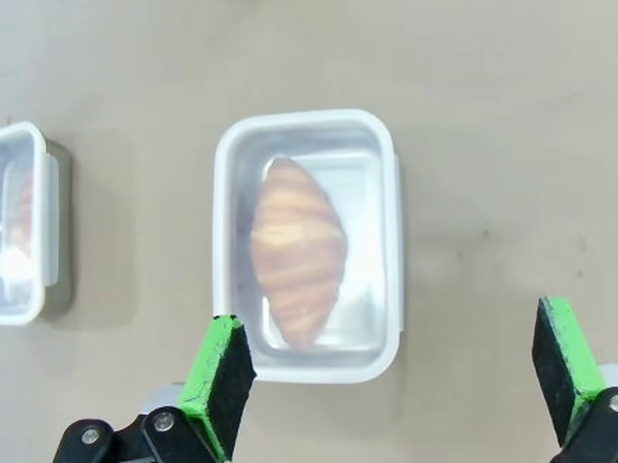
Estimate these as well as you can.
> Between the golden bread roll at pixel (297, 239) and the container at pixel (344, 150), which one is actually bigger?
the container
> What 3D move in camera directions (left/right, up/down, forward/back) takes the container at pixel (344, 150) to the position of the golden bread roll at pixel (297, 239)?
3 cm left, 7 cm down, 4 cm back
